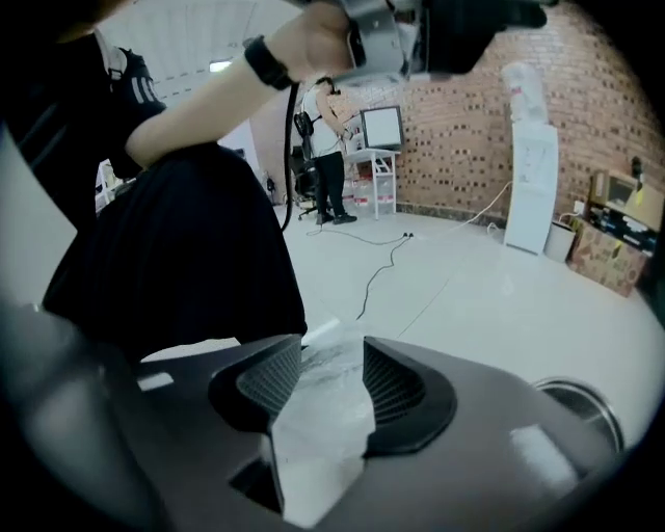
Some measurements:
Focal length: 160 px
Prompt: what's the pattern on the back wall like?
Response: it's a brick wall with lots of darker gaps or bricks dotted across it in rows.

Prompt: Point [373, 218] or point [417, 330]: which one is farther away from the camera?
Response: Point [373, 218]

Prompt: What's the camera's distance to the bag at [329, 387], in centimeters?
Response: Approx. 35.2 cm

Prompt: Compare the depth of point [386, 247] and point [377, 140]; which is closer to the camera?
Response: Point [386, 247]

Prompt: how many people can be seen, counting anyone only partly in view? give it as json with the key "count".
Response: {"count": 2}

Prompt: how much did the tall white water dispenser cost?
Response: can't tell from the photo

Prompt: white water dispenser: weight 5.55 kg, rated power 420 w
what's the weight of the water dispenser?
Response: 5.55 kg

